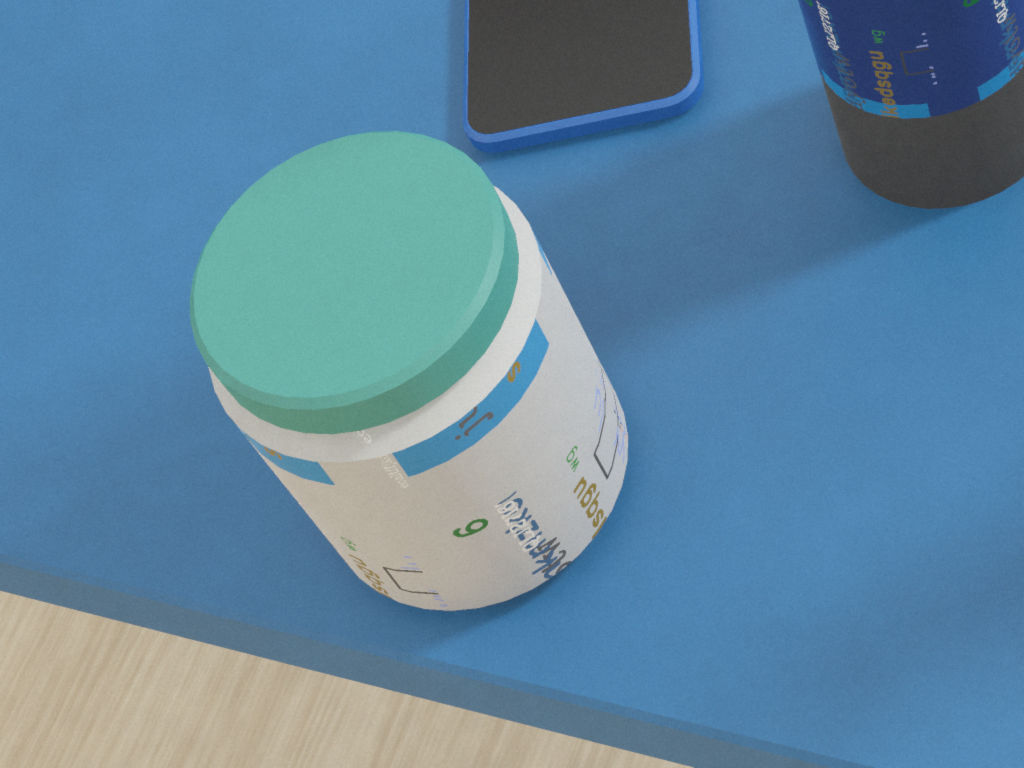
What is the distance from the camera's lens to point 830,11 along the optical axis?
534 millimetres

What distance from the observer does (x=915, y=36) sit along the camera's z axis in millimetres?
530

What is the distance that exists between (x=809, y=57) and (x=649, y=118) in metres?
0.05

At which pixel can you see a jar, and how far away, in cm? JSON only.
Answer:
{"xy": [411, 369], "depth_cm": 48.3}

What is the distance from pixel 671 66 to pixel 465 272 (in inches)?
6.65

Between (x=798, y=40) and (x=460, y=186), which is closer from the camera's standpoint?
(x=460, y=186)

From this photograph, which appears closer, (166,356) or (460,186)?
(460,186)

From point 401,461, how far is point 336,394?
26 mm

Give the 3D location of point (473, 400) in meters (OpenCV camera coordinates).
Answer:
(-0.009, 0.004, 0.496)

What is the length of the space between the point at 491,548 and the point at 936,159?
158 mm

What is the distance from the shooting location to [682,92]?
629mm

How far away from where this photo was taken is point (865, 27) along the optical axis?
532 millimetres

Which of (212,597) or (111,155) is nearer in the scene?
(212,597)

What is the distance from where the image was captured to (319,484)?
514 millimetres

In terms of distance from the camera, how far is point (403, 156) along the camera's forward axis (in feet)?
1.70

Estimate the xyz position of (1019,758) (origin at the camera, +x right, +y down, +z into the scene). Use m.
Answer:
(0.118, 0.087, 0.500)

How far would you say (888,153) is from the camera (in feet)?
1.89

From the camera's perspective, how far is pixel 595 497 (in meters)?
0.55
